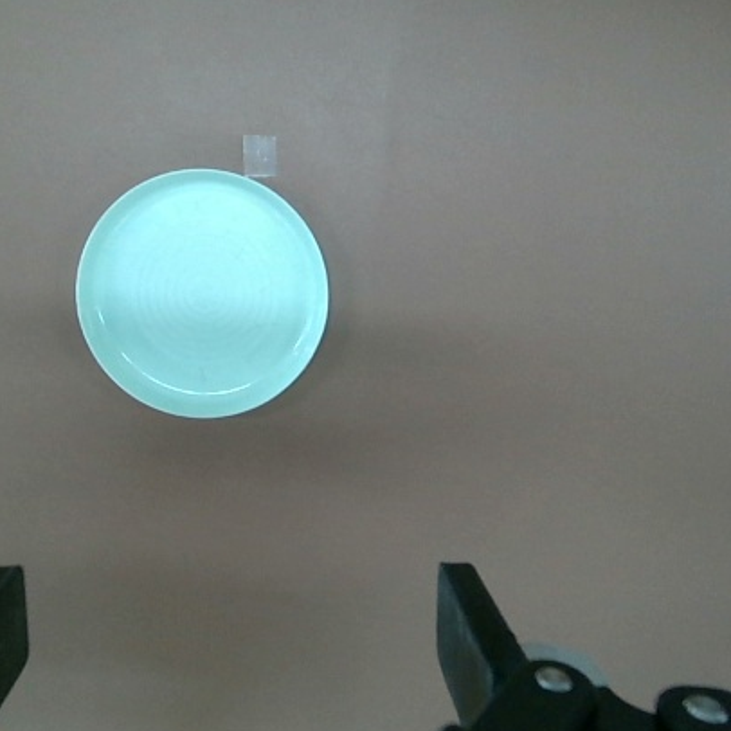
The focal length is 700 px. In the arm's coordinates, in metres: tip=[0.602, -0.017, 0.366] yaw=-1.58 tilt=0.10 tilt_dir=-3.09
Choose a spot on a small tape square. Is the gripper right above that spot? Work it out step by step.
Small tape square: at (261, 155)
Where the gripper would land: (258, 306)
Error right in the picture ~ 0.006 m
Error up in the picture ~ 0.112 m
Picture right, in the arm's axes = (cos(yaw), sin(yaw)) = (cos(-1.58), sin(-1.58)) = (-0.009, -1.000)
Picture up, in the arm's axes = (-sin(yaw), cos(yaw)) = (1.000, -0.009)
Move = error right * picture right + error up * picture up = 0.006 * (-0.009, -1.000) + 0.112 * (1.000, -0.009) = (0.112, -0.007) m
Goal = tip + move = (0.602, -0.017) + (0.112, -0.007) = (0.714, -0.024) m
Length of the move = sqrt(0.112**2 + (-0.007)**2) = 0.112 m
Lined up (within 0.02 m)? 0.112 >= 0.02, so no
